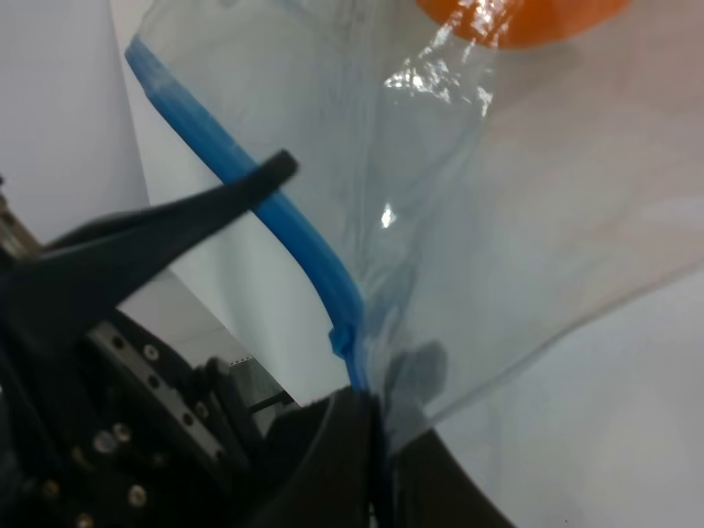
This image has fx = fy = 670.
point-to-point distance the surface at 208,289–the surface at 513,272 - 43.7 centimetres
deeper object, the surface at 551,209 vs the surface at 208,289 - the surface at 208,289
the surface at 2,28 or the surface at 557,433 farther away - the surface at 2,28
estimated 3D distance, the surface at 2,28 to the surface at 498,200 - 61.9 centimetres
